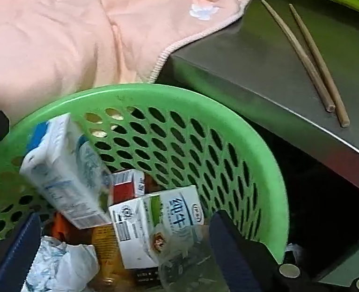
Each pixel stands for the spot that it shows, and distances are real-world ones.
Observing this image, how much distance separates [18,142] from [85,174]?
7.7cm

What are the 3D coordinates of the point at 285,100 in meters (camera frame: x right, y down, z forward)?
(0.087, -0.035, 0.219)

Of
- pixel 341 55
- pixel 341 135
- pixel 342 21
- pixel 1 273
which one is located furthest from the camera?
pixel 342 21

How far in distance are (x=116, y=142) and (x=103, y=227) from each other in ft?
0.329

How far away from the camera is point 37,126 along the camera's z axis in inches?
10.33

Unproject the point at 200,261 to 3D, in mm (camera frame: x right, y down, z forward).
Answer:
(23, 111, 266)

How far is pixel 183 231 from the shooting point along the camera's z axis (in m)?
0.277

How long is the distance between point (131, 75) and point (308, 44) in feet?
0.641

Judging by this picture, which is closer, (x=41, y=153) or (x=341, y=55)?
(x=41, y=153)

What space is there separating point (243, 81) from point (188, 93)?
0.059 metres

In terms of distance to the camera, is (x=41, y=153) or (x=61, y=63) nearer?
(x=41, y=153)

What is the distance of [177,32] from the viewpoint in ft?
0.931

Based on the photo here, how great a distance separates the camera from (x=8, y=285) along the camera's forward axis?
0.228 ft

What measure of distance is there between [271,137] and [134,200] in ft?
0.436

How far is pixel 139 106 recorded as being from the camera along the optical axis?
0.294m

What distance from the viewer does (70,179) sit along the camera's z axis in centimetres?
23.9

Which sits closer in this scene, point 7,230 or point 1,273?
point 1,273

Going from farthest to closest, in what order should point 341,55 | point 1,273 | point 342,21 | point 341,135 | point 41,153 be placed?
point 342,21 → point 341,55 → point 41,153 → point 341,135 → point 1,273

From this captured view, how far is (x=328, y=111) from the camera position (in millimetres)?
208

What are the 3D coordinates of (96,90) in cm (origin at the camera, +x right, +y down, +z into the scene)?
(-8.4, -5.7, 28.5)

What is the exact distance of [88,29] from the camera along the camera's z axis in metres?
0.286

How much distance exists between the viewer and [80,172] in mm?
254

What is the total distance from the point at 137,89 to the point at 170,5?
13.4 centimetres
